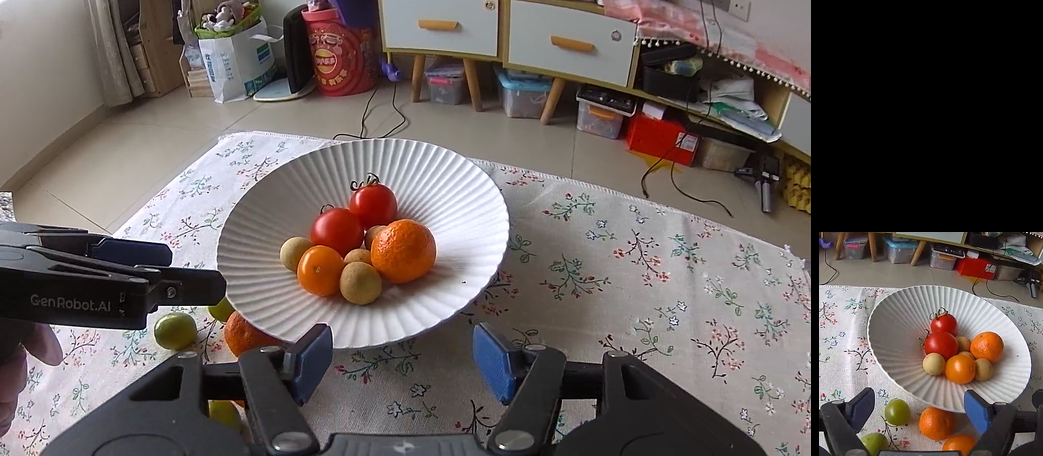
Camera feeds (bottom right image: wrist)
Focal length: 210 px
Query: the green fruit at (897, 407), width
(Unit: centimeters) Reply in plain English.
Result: The span of the green fruit at (897, 407) from edge to edge is 2.6 centimeters.
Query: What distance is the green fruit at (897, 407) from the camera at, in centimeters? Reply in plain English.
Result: The camera sees the green fruit at (897, 407) at a depth of 19.5 centimeters.
